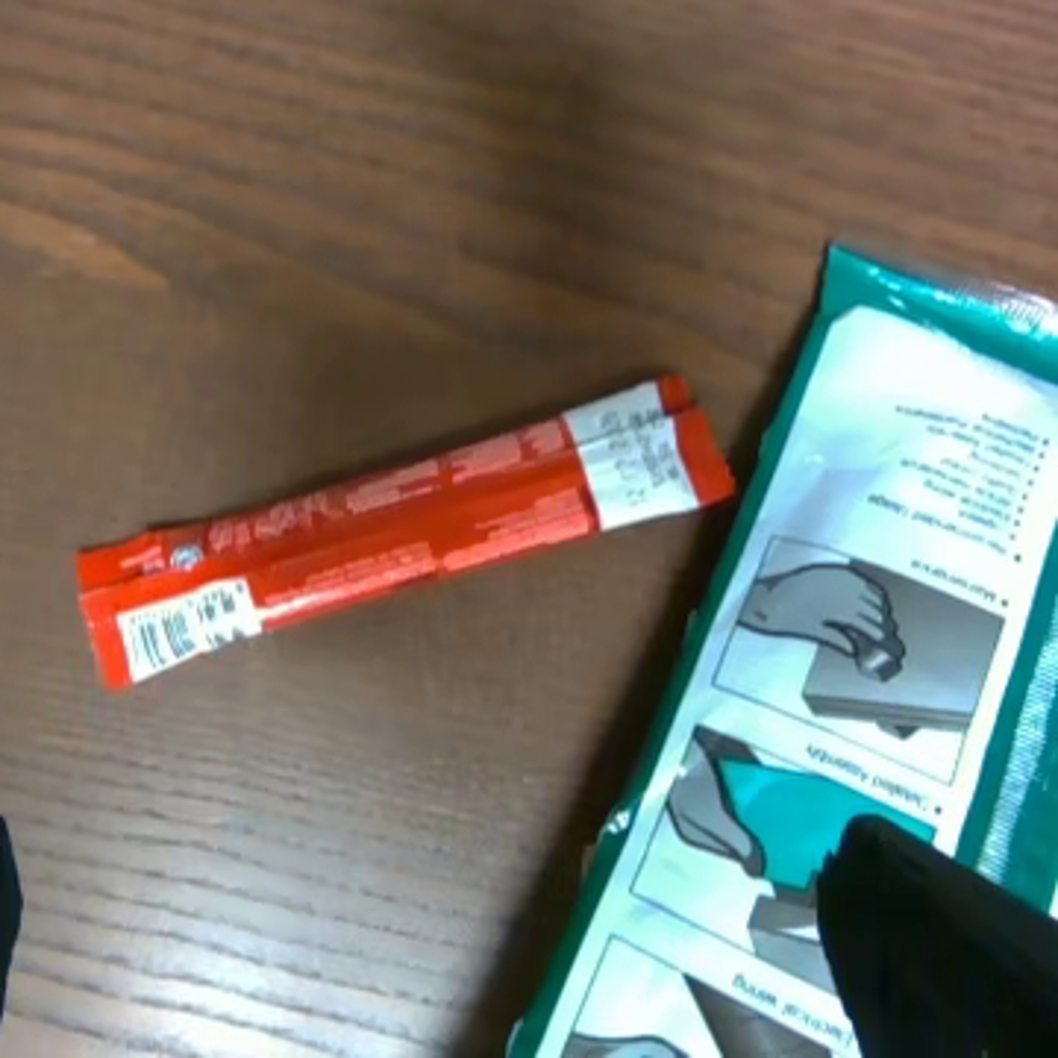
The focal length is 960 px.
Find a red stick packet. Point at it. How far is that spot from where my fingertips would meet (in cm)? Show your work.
Where the fingertips would meet: at (402, 867), depth ≈ 9.5 cm
Red stick packet: at (404, 527), depth ≈ 22.5 cm
Ahead = object depth - fingertip depth = 22.5 - 9.5 = 13.0 cm
Right of the fingertips ≈ -0.1 cm
Down from the fingertips ≈ -3.4 cm
Total distance = sqrt(ahead^2 + right^2 + down^2) = sqrt(13.0^2 + (-0.1)^2 + (-3.4)^2) = 13.4 cm
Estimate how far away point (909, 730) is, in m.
0.198
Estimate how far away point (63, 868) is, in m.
0.227
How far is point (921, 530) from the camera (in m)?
0.210
